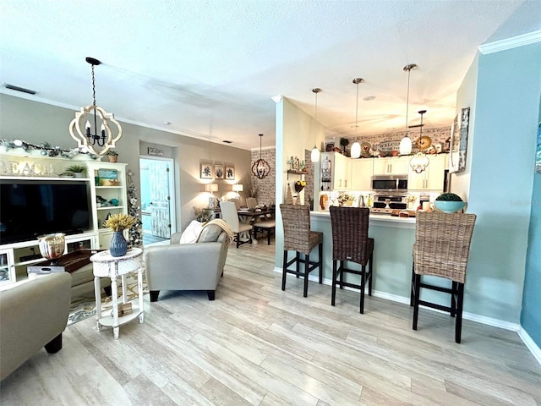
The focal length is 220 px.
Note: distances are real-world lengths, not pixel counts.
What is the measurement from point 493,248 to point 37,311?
12.9 ft

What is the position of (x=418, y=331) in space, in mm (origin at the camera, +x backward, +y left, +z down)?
(-2182, -1434, 1245)

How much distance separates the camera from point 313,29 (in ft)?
6.34

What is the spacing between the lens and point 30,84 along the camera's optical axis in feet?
10.0

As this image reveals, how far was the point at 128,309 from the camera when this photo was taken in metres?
2.31

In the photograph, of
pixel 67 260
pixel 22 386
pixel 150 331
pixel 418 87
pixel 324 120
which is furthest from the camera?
pixel 324 120

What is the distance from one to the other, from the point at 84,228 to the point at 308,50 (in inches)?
168

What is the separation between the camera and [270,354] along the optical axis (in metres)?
1.88

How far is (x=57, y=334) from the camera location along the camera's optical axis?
6.01 ft

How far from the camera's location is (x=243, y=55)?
7.72 ft

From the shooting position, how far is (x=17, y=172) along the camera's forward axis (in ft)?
10.5

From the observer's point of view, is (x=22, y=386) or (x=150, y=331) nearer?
(x=22, y=386)

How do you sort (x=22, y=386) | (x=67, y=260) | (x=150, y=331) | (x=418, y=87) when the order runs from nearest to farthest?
1. (x=22, y=386)
2. (x=150, y=331)
3. (x=67, y=260)
4. (x=418, y=87)

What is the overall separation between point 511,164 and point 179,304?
147 inches

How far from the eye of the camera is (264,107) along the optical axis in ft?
13.0

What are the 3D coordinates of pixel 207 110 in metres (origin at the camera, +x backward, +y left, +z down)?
(-4.11, 1.15, -1.70)

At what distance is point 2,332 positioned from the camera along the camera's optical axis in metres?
1.35

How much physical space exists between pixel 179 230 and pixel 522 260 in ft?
19.8

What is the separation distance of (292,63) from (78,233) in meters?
4.05

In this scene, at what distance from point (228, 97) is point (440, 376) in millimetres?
3958

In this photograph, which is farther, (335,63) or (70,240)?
(70,240)

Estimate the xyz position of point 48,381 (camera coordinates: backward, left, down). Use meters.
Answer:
(-1.60, 1.58, 1.27)

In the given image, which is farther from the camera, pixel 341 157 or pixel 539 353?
pixel 341 157
